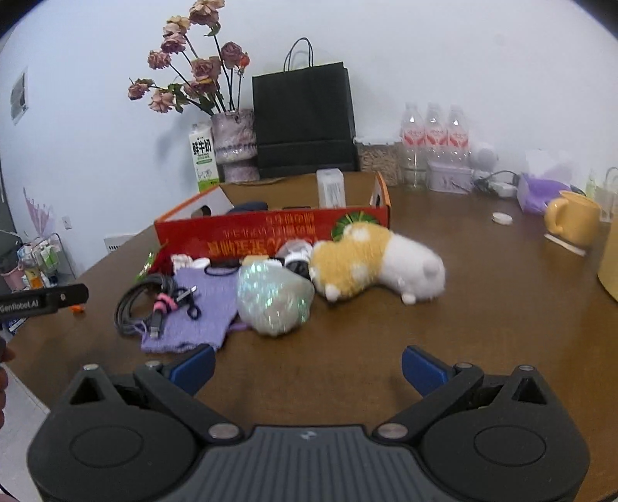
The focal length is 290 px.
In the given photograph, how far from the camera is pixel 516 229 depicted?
417 mm

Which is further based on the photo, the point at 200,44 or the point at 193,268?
the point at 200,44

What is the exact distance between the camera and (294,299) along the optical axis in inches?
9.41

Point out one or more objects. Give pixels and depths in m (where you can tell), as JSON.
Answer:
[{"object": "grain jar", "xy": [376, 158], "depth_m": 0.663}, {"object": "white container", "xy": [330, 187], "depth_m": 0.452}, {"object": "shiny pouch", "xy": [272, 299], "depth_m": 0.227}, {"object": "yellow mug", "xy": [571, 218]}, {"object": "red cardboard box", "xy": [270, 231], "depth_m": 0.359}, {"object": "coiled dark cable", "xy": [142, 304]}]

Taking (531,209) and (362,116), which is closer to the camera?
(531,209)

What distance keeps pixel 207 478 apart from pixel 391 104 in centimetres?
85.2

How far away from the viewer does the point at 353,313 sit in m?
0.28

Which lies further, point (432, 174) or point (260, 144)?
point (260, 144)

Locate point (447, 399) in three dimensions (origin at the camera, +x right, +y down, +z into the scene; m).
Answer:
(0.038, 0.033, 0.067)

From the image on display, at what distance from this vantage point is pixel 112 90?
79.1 cm

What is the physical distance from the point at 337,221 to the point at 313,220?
0.03 m

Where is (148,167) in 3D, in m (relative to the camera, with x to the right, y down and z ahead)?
(-0.643, -0.443, 0.951)

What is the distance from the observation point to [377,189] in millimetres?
476

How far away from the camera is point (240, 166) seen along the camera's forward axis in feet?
2.50

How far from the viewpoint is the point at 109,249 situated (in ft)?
4.07

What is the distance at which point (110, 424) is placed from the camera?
1.87 inches

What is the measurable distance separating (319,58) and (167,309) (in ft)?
2.53

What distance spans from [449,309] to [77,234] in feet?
6.06
